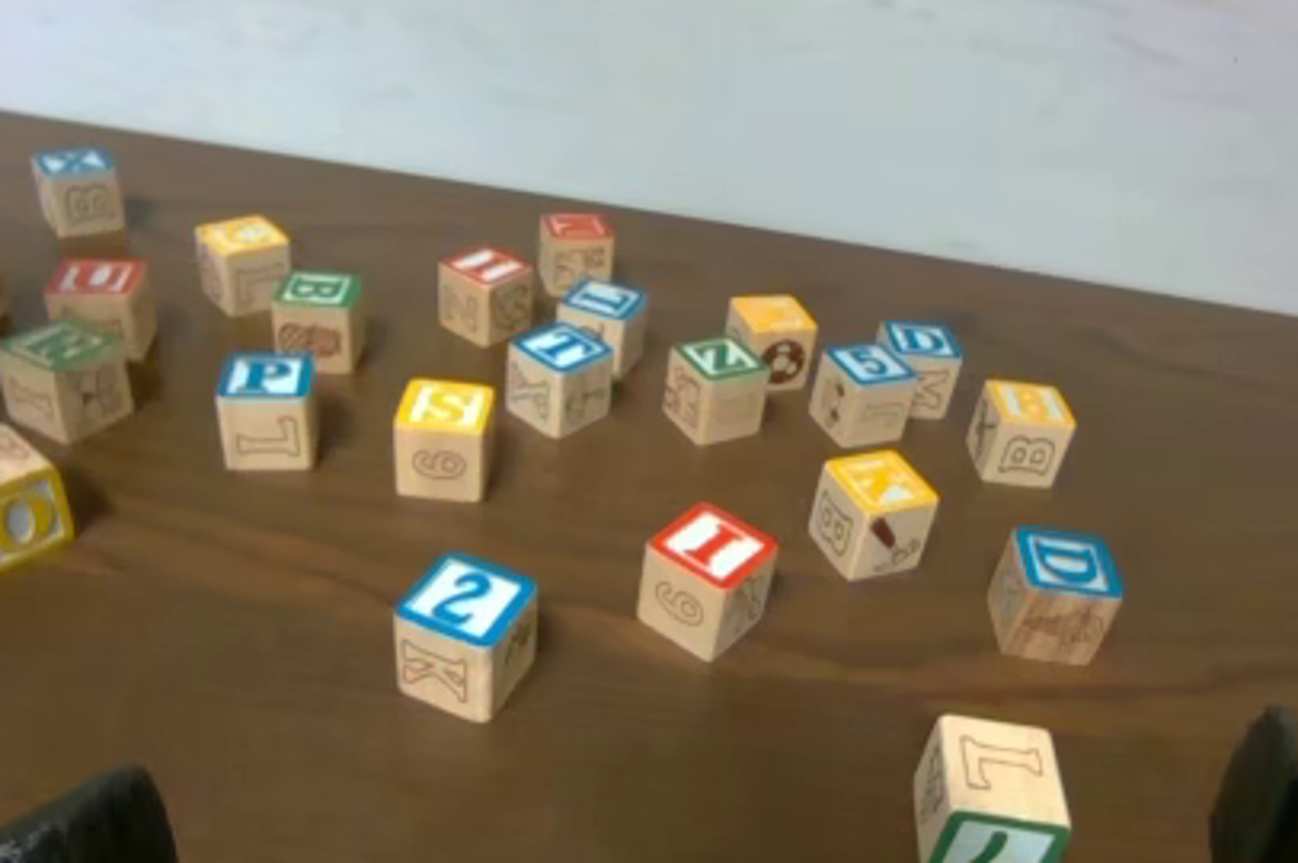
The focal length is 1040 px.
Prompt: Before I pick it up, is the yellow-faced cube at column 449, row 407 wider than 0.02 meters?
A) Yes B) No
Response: A

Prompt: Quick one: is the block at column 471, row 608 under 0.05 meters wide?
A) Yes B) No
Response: A

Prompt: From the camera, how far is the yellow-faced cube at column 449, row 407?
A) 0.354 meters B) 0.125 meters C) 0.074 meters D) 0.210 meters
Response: A

